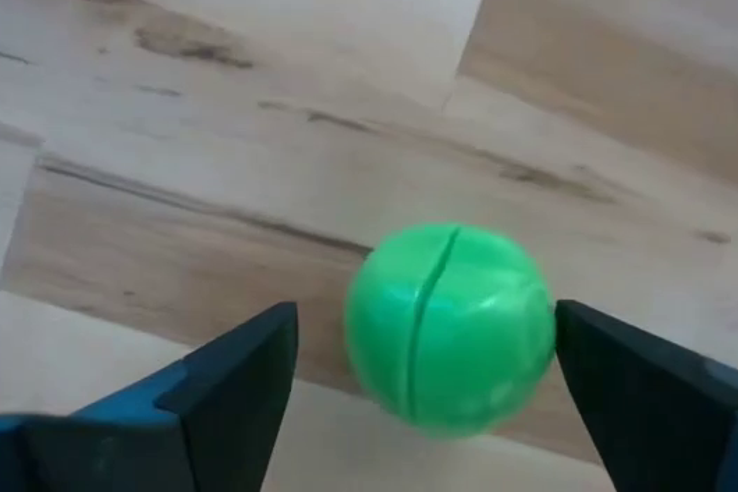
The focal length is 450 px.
[INFO] end-effector offset to the green toy ball (centimeters; use signs: + is right and down and forward): (0.3, -0.9, -1.2)
